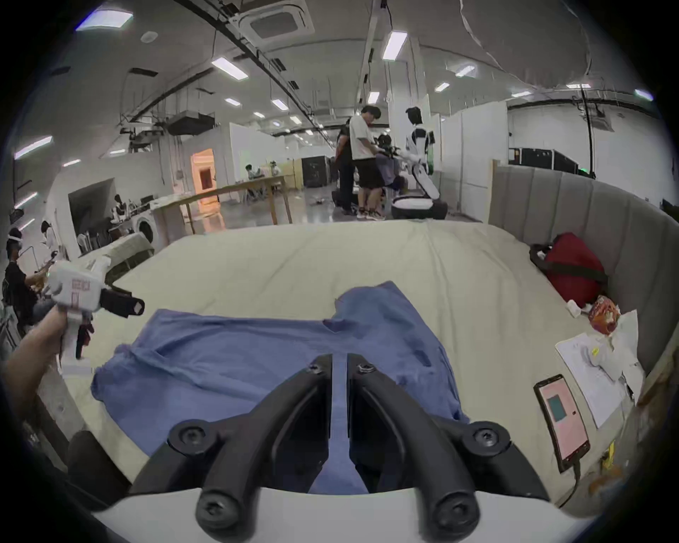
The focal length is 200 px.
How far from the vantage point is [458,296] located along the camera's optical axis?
1.310 feet

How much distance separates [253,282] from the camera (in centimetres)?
51.4

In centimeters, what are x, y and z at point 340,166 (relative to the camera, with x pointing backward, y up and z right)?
(-272.4, 156.9, 1.2)

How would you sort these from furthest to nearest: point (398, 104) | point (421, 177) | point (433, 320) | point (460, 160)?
point (398, 104) > point (460, 160) > point (421, 177) > point (433, 320)

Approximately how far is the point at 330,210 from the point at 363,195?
3.274ft

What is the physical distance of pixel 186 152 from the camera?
523.9cm

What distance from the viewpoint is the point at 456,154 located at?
2572 millimetres

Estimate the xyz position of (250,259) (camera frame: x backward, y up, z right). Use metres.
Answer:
(-0.663, 0.044, -0.315)

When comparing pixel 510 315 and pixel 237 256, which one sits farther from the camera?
pixel 237 256

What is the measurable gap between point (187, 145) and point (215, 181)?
2095 mm

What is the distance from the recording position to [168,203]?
1696 mm

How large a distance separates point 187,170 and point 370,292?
8643mm

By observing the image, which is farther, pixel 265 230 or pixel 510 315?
pixel 265 230

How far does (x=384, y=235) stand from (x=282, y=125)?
842.8cm

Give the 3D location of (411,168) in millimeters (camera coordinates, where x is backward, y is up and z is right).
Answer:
(-2150, 1271, 881)

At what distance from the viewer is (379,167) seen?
241.8 centimetres

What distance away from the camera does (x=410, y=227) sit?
0.892 m

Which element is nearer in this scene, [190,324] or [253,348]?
[253,348]

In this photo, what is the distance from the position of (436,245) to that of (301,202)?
4.631 metres

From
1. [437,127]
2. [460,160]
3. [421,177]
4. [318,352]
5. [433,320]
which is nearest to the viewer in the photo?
[318,352]

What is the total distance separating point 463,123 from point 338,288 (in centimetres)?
344.5

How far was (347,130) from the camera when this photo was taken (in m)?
2.336

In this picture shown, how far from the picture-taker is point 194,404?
0.199m
